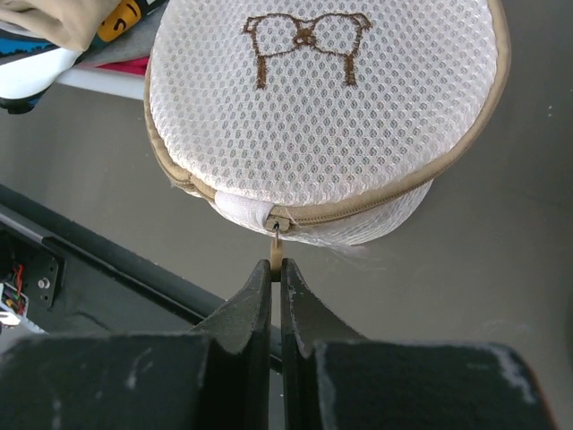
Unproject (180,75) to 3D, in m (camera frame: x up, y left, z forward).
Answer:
(0.064, 0.048, 0.157)

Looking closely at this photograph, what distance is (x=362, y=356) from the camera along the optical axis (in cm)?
3.3

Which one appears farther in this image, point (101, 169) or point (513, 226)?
point (101, 169)

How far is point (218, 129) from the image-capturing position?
5.58 inches

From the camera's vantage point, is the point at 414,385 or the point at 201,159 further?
the point at 201,159

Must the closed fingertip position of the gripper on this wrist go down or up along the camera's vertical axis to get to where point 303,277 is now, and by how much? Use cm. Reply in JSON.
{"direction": "down", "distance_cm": 3.3}

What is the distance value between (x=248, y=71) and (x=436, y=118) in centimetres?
8.0

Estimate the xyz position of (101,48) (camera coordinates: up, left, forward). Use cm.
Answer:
(13.2, 14.4, 27.1)

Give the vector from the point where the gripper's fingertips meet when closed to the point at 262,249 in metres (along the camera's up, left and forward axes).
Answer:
(-0.009, 0.019, 0.181)

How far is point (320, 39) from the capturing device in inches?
5.83

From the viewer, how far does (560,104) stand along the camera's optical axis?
23.6 centimetres

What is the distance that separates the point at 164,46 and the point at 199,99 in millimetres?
37

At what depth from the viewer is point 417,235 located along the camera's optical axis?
0.277m

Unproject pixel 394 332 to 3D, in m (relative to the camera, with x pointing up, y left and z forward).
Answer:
(-0.095, -0.090, 0.291)

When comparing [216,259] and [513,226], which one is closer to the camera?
[513,226]

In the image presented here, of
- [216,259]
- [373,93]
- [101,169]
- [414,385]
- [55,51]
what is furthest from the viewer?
[101,169]

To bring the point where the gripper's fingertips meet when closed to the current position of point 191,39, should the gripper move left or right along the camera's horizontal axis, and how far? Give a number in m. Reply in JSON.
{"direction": "left", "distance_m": 0.041}

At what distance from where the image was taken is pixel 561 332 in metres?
0.245

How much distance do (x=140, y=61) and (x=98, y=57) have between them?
0.103 feet

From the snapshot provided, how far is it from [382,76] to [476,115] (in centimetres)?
3.8

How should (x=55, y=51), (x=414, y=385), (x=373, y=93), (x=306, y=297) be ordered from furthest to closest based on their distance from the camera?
1. (x=55, y=51)
2. (x=373, y=93)
3. (x=306, y=297)
4. (x=414, y=385)

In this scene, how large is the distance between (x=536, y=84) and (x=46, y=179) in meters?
0.517

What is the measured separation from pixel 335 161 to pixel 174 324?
12.18 inches

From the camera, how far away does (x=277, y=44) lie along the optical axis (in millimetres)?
151

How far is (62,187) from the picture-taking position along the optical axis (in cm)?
42.6

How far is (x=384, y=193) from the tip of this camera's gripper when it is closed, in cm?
5.3

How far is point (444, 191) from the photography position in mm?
268
